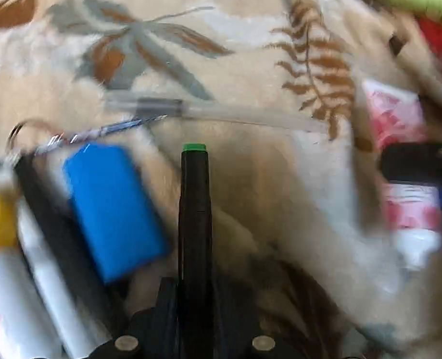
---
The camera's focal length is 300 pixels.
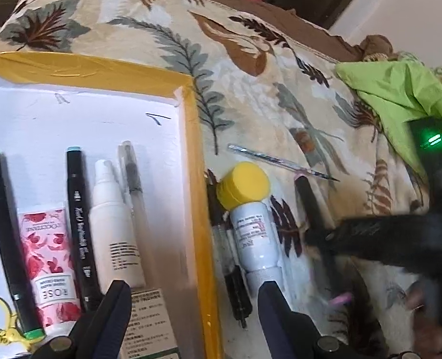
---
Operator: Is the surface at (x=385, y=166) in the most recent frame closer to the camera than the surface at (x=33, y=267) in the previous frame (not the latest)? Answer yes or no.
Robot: no
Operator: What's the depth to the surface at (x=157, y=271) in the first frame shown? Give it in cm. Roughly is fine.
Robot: 13 cm
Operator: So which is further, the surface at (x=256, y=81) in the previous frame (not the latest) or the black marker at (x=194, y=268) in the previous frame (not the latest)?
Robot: the surface at (x=256, y=81) in the previous frame (not the latest)
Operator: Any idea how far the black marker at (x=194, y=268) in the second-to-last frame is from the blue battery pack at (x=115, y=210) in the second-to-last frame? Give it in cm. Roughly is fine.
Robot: 4 cm
